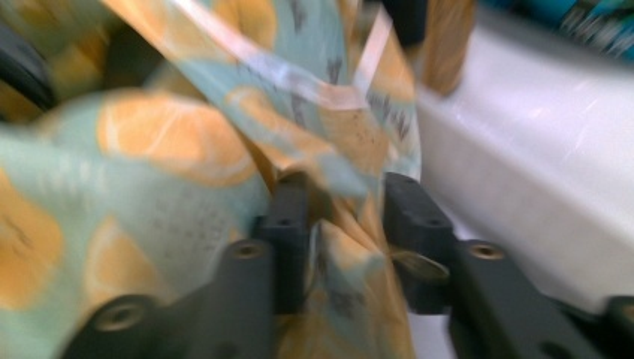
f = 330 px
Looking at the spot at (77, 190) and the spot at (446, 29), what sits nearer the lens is the spot at (77, 190).
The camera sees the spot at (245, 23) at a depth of 85 millimetres.
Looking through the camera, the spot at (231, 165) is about 81 millimetres away.
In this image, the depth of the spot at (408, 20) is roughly 139 millimetres.
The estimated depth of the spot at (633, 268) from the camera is 90 millimetres.
